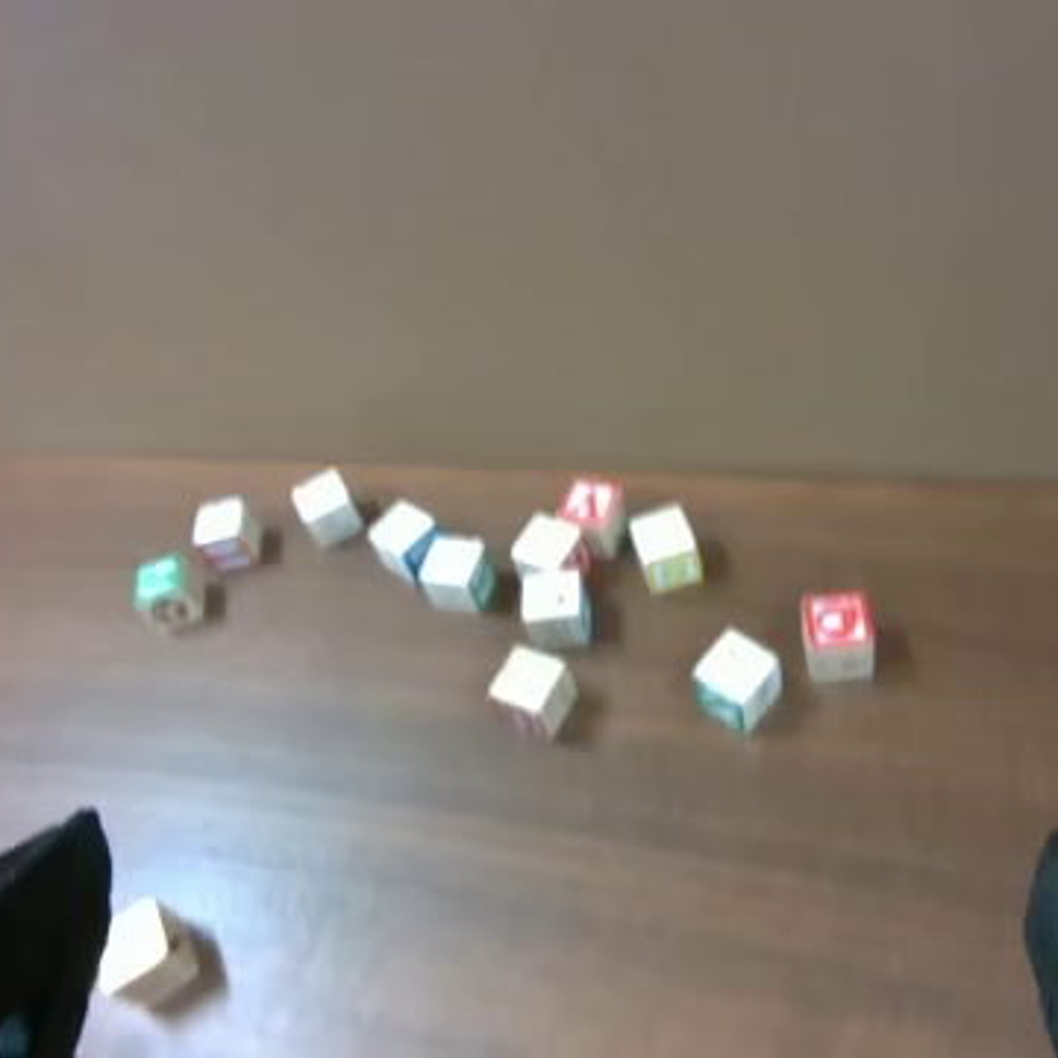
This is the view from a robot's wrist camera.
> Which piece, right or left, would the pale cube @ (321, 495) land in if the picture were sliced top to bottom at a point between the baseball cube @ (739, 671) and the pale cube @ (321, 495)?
left
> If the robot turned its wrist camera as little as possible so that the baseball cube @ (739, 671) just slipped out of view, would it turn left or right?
left
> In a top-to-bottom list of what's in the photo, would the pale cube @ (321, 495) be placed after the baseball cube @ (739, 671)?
no
